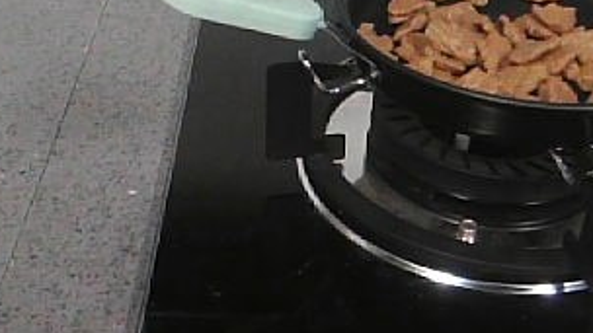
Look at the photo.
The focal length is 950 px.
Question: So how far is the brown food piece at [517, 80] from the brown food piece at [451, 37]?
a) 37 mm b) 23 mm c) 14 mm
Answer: a) 37 mm

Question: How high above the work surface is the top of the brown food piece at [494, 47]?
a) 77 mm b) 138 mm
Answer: a) 77 mm

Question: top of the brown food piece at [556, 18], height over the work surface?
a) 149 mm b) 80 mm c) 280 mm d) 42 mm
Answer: b) 80 mm

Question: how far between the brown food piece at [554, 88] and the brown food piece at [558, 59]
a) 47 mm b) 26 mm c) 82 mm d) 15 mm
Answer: d) 15 mm

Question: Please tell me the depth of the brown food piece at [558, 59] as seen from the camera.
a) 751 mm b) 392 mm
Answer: b) 392 mm

